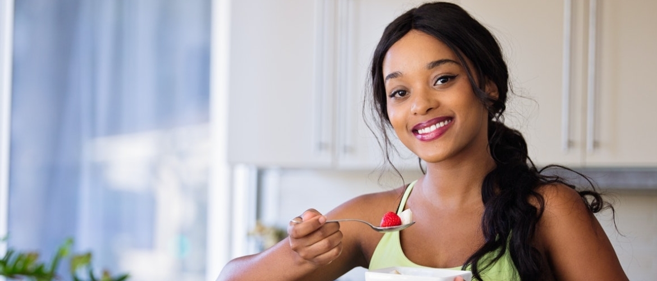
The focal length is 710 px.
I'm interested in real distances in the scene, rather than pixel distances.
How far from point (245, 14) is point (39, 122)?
1.06m

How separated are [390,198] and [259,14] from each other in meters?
1.35

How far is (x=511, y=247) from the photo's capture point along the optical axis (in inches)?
49.1

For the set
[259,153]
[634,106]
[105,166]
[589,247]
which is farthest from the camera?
[105,166]

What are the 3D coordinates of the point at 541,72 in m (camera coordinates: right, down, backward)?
(0.64, -0.20, -2.13)

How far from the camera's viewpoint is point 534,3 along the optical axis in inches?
84.7

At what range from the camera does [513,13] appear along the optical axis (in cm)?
218

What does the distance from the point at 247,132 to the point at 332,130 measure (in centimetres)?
36

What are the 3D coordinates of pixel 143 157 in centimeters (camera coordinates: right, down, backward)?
(-82, 7, -317)

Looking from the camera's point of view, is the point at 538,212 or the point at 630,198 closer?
the point at 538,212

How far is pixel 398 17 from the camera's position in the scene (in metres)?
1.40

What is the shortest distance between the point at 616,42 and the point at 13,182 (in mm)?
2384

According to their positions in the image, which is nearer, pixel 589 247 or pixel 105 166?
pixel 589 247

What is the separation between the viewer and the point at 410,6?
2.38m

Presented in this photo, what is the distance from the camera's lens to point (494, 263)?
1.24 metres

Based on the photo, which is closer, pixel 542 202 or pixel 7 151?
pixel 542 202

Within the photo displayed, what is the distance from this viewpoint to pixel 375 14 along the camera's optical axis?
8.00 ft

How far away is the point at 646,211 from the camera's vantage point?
2295 mm

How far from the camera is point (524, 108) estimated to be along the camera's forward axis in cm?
212

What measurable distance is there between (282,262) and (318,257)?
201 mm

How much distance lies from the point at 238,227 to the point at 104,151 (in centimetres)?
67

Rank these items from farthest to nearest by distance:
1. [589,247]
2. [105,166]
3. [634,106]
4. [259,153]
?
[105,166], [259,153], [634,106], [589,247]

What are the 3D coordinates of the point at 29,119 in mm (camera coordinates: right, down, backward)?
(-1264, -87, -3020)
